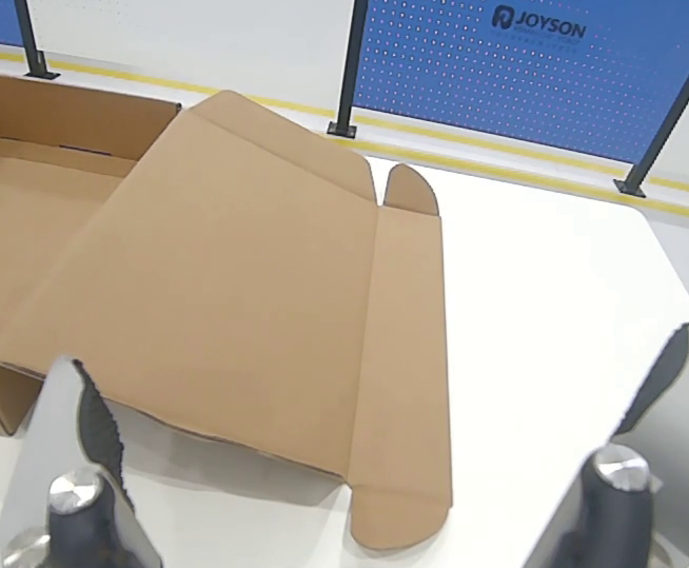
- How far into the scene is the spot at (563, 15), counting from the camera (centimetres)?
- 212.9 cm
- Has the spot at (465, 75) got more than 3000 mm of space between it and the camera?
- No
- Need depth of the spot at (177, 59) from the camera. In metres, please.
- 2.461 m
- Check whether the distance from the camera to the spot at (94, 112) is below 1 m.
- Yes
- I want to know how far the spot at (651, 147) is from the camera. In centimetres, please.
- 241.2 cm
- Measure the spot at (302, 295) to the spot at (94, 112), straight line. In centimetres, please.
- 29.6 cm
